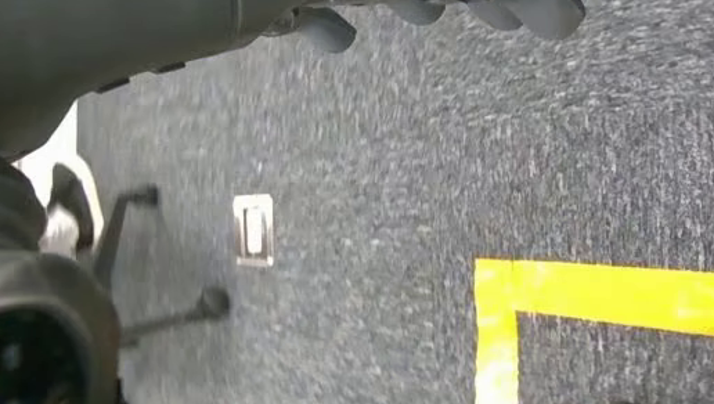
- how far away is the surface at (201, 307) from the surface at (594, 324)
Measure in meters. Reply in plain English.
- The Euclidean distance from the surface at (594, 324) to the surface at (201, 307) measures 0.781m.
- camera to the surface at (201, 307) distance pls
Measure in meters. Reply in plain English.
- The image puts the surface at (201, 307) at a depth of 1.150m.
- Of the surface at (442, 140) and the surface at (281, 363), which one is farther from the camera? Reply in plain English.
- Of the surface at (281, 363) and the surface at (442, 140), the one farther from the camera is the surface at (281, 363).
